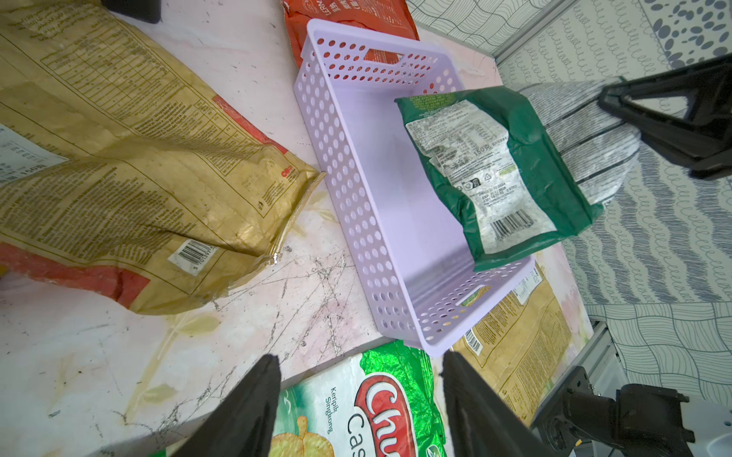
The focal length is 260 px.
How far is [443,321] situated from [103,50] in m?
0.40

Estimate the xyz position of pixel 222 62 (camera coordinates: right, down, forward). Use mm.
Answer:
(-158, -171, 292)

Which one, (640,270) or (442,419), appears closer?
(442,419)

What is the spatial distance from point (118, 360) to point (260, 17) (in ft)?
1.24

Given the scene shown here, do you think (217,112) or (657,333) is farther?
(657,333)

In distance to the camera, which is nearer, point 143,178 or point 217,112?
point 143,178

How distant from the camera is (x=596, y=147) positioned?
0.755ft

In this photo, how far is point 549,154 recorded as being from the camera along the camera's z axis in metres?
0.25

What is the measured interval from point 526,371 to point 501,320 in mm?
72

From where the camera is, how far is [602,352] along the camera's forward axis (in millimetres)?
588

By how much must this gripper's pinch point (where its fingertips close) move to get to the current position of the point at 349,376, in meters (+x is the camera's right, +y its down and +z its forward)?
(-0.013, 0.100, 0.172)

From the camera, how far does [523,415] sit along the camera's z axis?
14.43 inches

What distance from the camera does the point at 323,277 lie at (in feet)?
0.95

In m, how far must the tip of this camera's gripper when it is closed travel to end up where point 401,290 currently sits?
0.16

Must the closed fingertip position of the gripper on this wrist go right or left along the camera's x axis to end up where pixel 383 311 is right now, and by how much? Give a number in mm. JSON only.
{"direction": "right", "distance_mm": 24}

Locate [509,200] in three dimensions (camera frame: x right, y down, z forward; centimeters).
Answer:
(14.6, -2.1, 25.4)

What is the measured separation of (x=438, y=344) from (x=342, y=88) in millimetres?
334

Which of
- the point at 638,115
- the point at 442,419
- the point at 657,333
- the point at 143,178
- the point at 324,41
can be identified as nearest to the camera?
the point at 143,178

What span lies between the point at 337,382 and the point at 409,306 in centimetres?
10.4

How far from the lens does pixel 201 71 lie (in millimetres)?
277

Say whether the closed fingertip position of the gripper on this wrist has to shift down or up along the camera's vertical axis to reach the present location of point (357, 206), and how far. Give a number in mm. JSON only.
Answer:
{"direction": "up", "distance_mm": 66}

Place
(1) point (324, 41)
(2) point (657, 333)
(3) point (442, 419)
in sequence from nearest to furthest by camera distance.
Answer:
(1) point (324, 41)
(3) point (442, 419)
(2) point (657, 333)

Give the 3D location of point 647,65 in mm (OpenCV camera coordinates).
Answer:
(604, -310, 541)

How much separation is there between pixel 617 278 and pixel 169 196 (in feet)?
2.88

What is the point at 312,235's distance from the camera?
0.29 metres

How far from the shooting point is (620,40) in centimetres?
57.0

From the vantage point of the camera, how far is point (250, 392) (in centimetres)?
7.4
